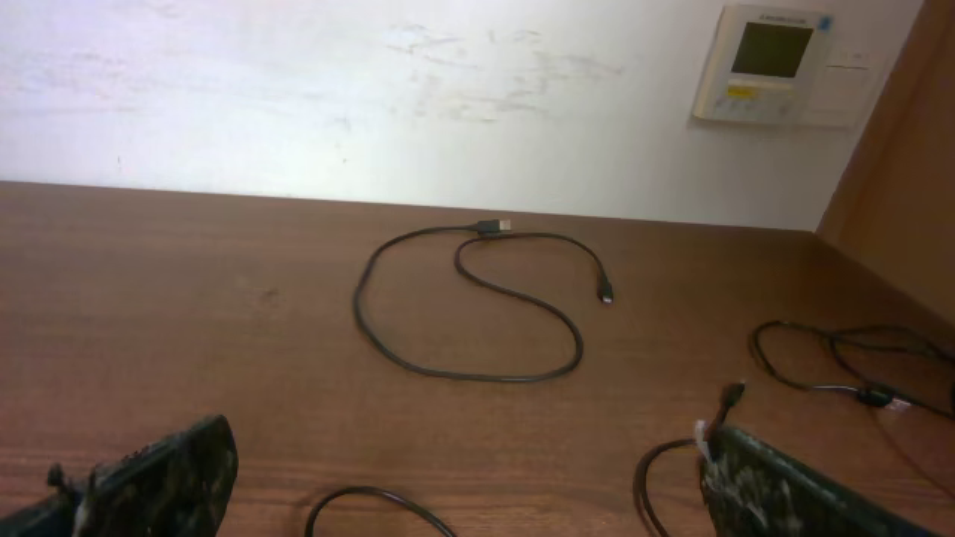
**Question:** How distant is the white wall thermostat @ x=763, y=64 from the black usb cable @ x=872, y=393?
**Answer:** ~14.9 inches

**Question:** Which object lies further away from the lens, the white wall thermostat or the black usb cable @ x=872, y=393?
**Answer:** The white wall thermostat lies farther out.

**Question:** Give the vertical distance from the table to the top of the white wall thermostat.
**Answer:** It reaches 9.8 inches.

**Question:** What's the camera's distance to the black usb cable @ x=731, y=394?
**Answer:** Maybe 14.2 inches.

